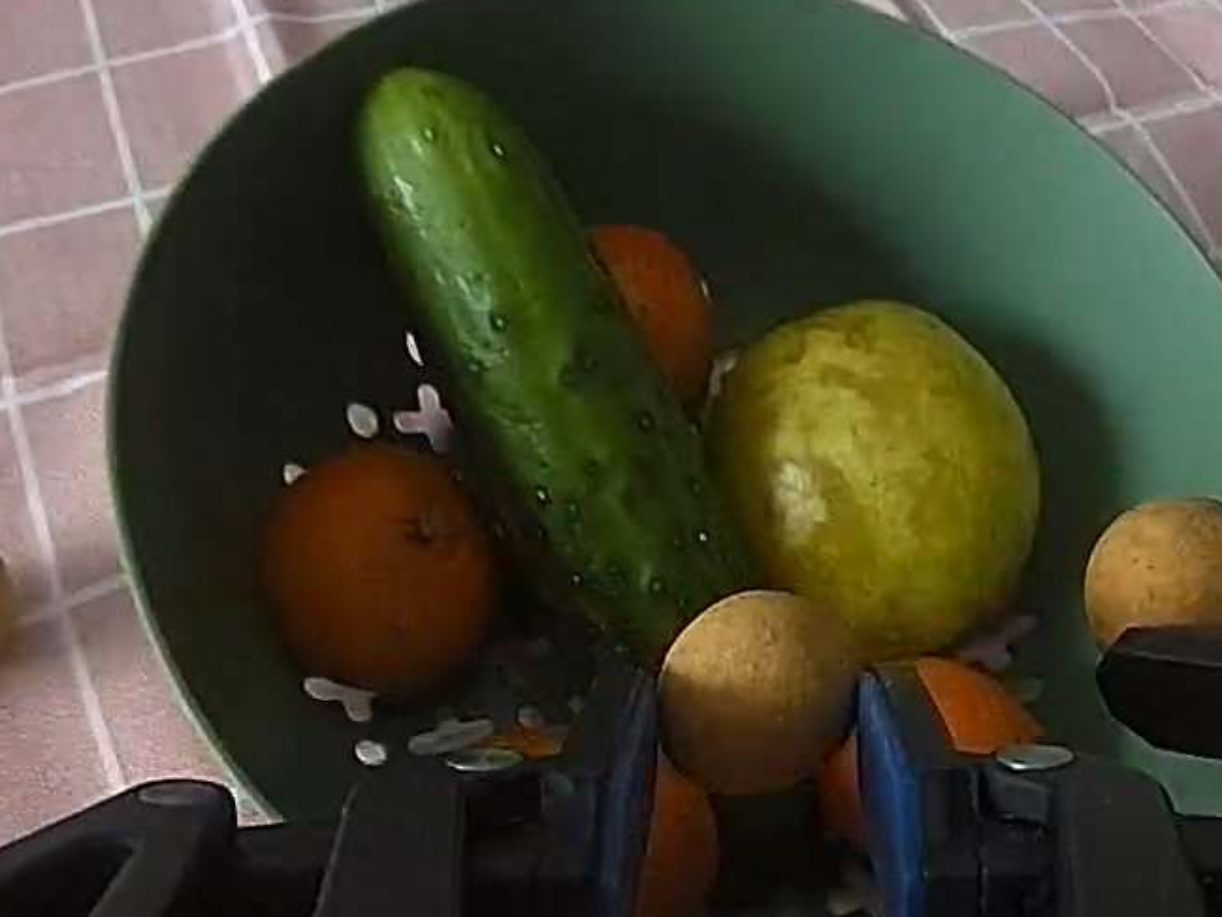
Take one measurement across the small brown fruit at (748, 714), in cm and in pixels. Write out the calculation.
Real size: about 2.3 cm
Endpoints: (724, 800), (784, 593)
Size in pixels = sqrt((784 - 724)^2 + (800 - 593)^2) = 216 px
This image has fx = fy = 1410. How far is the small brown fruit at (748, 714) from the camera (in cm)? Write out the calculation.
Distance from the camera = focal length * real size / size in pixels = 1410 * 2.3 / 216 = 15.0 cm
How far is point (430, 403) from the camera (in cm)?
26.4
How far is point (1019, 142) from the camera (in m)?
0.270
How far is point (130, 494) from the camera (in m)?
0.173
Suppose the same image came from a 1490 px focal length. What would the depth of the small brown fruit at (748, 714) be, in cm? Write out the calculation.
Distance from the camera = focal length * real size / size in pixels = 1490 * 2.3 / 216 = 15.9 cm
